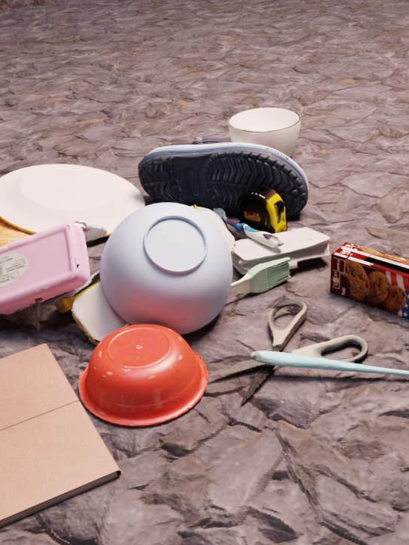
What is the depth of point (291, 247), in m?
0.844
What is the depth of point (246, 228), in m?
0.887
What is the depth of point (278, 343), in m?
0.701
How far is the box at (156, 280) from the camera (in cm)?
81.4
